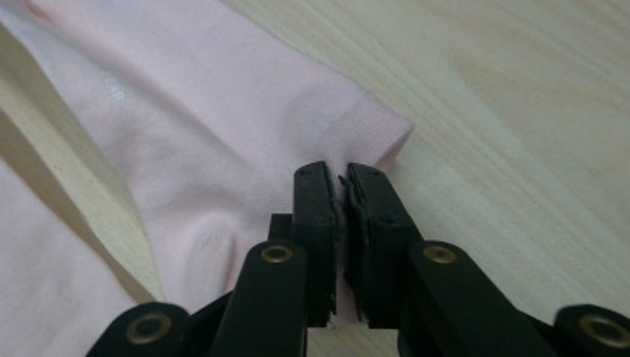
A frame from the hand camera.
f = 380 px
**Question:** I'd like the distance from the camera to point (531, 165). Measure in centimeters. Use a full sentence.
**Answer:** The camera sees point (531, 165) at a depth of 13.0 cm.

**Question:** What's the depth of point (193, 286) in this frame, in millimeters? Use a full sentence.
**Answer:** Point (193, 286) lies at roughly 96 mm from the camera.

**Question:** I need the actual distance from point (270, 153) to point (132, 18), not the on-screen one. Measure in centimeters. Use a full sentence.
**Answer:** The 3D distance between point (270, 153) and point (132, 18) comes to 7.7 cm.

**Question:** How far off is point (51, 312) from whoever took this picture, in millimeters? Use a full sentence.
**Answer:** The z-distance from the camera to point (51, 312) is 116 mm.

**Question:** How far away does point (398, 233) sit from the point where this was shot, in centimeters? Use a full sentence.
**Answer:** The camera sees point (398, 233) at a depth of 7.4 cm.

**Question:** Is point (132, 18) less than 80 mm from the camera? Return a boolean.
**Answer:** False

